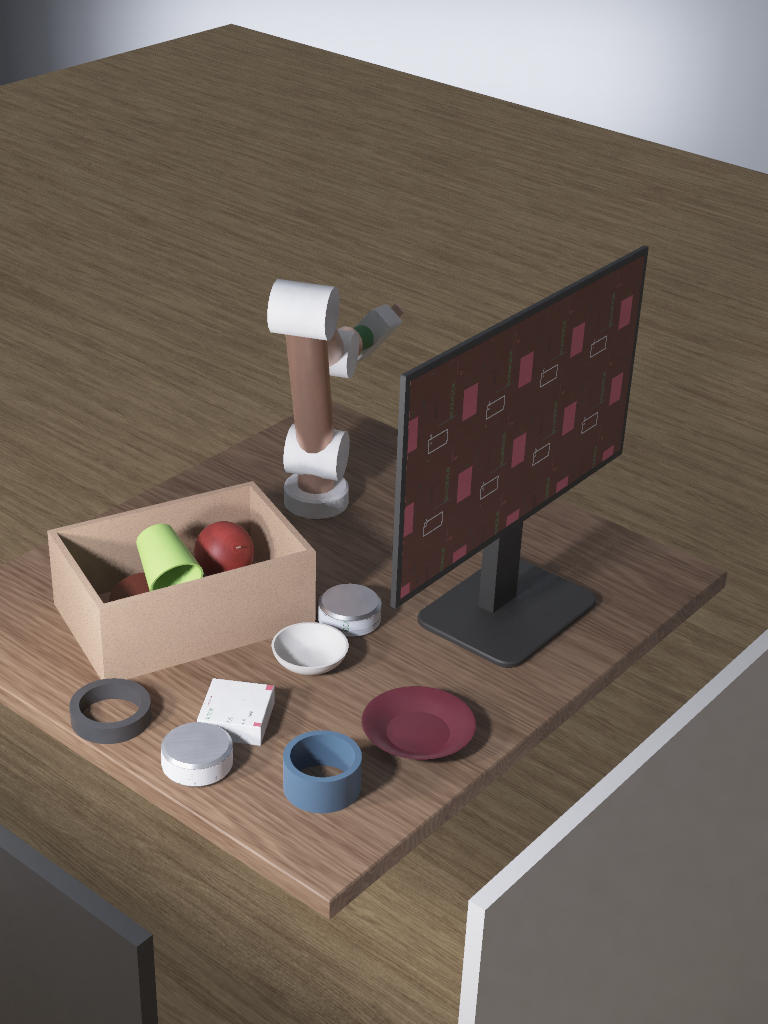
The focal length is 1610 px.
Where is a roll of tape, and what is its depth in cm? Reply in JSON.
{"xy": [322, 788], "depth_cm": 185.5}
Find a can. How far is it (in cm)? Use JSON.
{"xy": [350, 609], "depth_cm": 216.2}
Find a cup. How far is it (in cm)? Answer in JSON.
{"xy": [166, 558], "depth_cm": 208.7}
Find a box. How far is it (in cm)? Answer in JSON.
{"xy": [239, 709], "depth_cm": 198.4}
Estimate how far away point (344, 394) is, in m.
4.68
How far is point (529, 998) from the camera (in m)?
1.75
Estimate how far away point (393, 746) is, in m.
1.97
